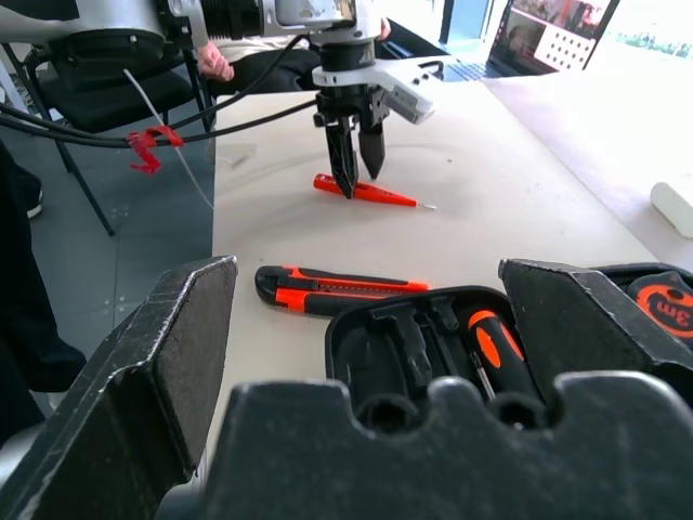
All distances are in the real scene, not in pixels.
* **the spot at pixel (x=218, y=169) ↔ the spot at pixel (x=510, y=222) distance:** 28.5 cm
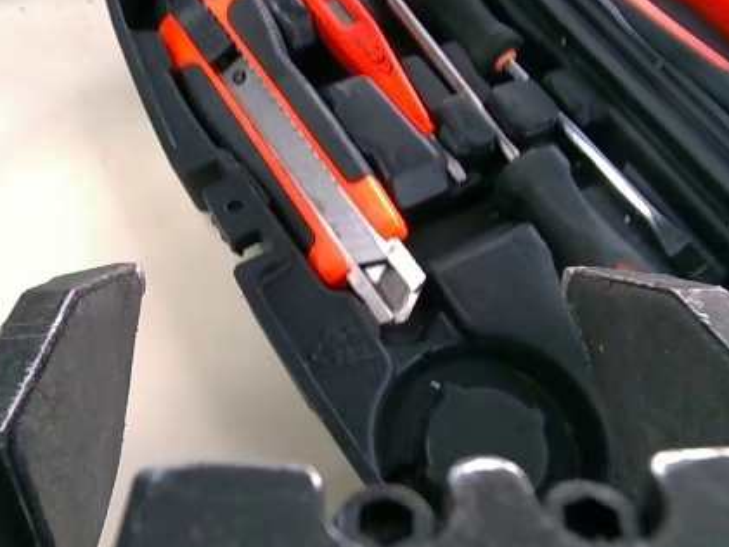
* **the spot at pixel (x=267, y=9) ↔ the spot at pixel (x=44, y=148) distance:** 8.7 cm
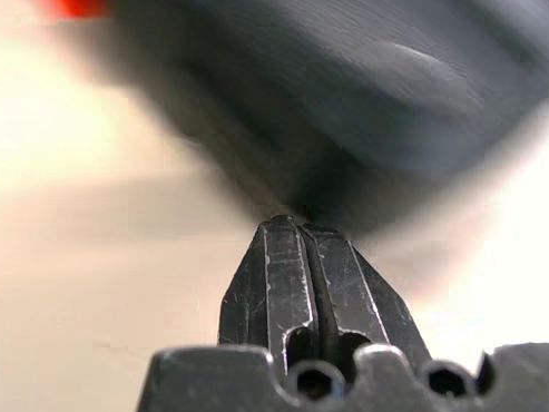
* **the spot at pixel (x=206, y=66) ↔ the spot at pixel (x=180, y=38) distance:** 1.0 cm
